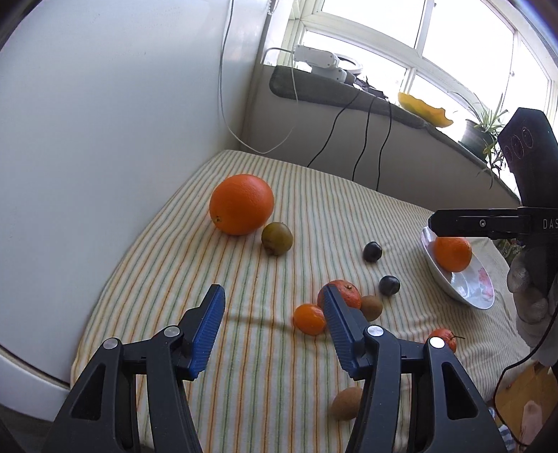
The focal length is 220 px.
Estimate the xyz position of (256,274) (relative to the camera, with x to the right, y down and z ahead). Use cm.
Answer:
(-2.1, 4.5, 20.2)

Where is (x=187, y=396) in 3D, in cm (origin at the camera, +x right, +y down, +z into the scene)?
(-6.1, 11.4, 10.5)

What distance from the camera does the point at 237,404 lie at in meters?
0.109

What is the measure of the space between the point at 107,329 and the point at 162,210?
15.8 cm

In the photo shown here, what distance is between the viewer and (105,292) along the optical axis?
14.2 cm

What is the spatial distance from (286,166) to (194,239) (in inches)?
9.83

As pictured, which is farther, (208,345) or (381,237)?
(381,237)

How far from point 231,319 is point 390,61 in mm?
1478

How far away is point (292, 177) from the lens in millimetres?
378

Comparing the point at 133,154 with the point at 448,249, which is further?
the point at 448,249

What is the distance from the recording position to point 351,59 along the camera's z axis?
74.7cm

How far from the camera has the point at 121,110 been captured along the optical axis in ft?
0.400

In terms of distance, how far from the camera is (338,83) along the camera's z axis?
44.4 centimetres

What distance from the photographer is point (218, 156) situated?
382 millimetres

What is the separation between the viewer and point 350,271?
235 mm

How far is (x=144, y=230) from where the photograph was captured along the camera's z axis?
0.685 feet

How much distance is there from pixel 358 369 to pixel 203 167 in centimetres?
34.9

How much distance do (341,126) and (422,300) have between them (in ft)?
1.439

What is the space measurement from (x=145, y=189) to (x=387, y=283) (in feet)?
0.912

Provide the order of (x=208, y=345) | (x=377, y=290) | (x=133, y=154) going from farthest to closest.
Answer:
1. (x=377, y=290)
2. (x=133, y=154)
3. (x=208, y=345)

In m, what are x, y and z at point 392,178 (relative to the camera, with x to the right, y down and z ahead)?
(0.329, -0.140, 0.566)

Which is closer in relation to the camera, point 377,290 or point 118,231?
point 118,231

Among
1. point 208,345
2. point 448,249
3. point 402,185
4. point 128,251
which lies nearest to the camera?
point 208,345
